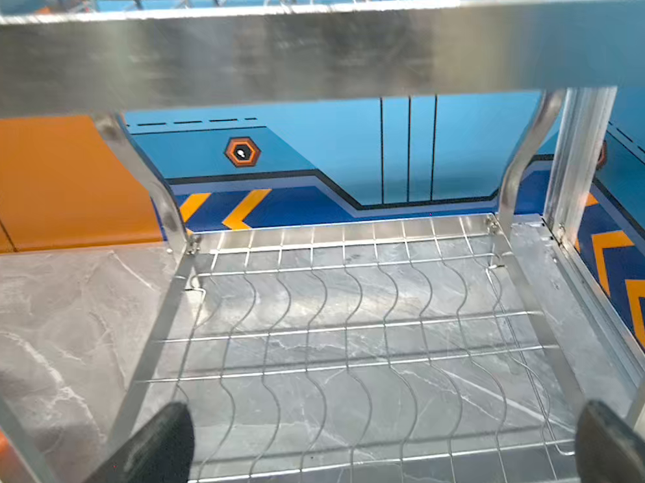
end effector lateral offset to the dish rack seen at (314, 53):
left: 2.5 cm
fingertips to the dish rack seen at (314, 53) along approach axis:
8.7 cm
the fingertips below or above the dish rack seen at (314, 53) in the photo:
below
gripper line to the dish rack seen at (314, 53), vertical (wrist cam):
up: 5.7 cm
